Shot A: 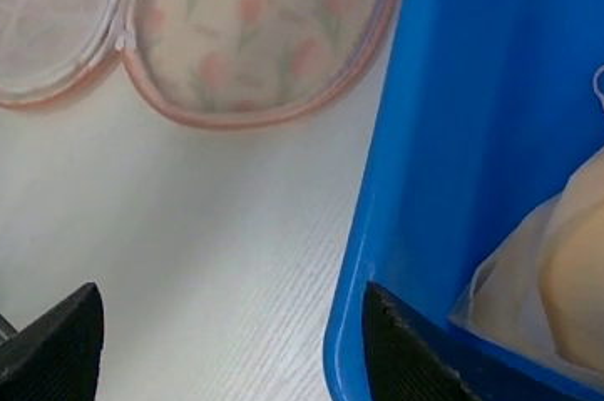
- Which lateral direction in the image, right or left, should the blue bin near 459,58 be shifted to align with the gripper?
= left
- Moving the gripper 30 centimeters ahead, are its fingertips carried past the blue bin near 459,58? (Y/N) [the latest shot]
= Y.
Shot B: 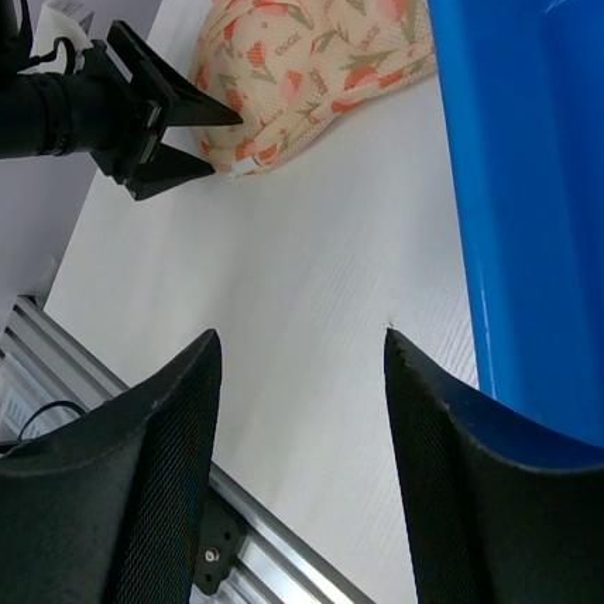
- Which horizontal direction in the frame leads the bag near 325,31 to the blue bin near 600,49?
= right
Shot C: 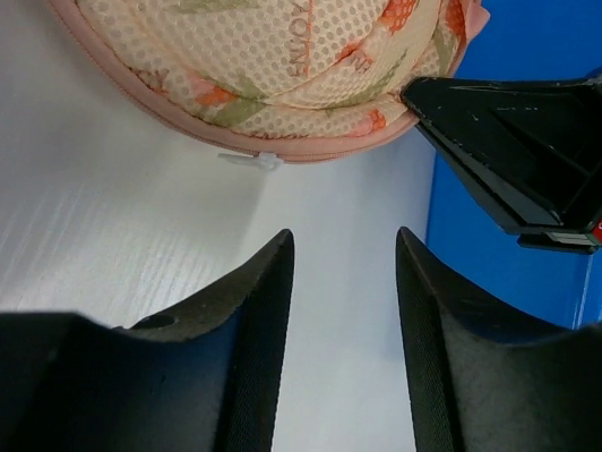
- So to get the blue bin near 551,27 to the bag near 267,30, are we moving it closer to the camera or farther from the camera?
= closer
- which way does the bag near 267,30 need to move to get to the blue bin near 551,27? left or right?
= right
